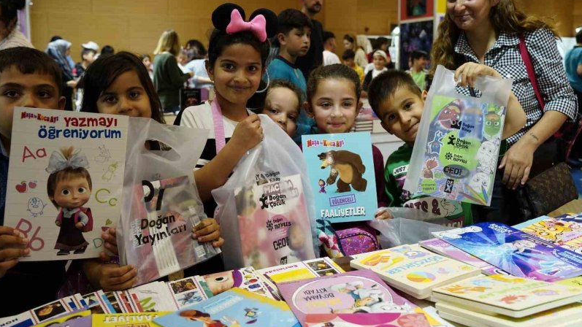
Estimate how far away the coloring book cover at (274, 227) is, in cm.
120.9
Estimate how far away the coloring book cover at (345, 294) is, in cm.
96.4
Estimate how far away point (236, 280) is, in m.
1.05
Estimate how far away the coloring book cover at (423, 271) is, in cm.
108.0
